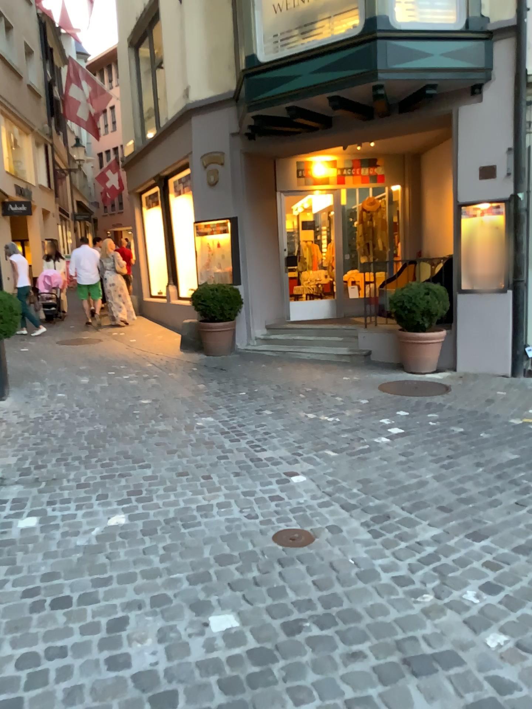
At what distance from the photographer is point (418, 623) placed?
2148 millimetres

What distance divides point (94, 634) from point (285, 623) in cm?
70

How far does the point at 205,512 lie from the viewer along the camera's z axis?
3176 millimetres

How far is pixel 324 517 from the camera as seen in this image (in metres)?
3.08

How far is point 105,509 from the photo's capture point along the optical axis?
10.5 ft

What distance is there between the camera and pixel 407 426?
462cm

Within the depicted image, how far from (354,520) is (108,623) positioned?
1353mm

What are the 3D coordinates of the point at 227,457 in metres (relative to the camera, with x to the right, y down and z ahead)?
(-0.26, 0.76, 4.05)

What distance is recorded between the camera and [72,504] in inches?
129

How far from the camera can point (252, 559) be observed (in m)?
2.66

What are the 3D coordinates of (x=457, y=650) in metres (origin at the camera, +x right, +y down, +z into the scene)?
(0.65, 1.03, 1.99)

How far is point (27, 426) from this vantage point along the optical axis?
4.84m

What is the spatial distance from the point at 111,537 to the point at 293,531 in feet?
2.95

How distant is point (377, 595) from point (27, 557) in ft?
5.16

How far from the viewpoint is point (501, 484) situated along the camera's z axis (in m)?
3.43

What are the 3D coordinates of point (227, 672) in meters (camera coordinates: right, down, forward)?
(-0.12, 1.06, 1.91)
